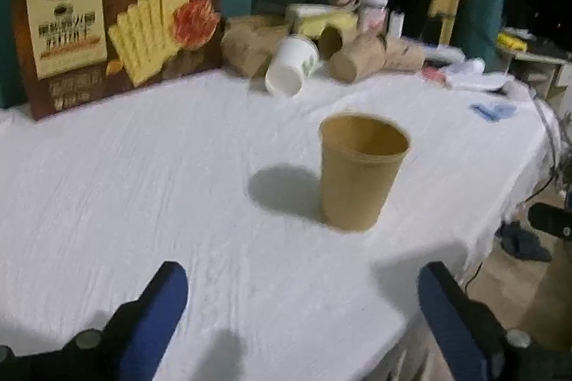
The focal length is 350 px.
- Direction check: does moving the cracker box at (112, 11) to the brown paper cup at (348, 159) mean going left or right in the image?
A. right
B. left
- A
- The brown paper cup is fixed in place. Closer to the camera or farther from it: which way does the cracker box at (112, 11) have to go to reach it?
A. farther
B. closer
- B
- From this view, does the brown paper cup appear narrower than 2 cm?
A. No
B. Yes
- A
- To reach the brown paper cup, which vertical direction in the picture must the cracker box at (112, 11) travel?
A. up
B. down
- B
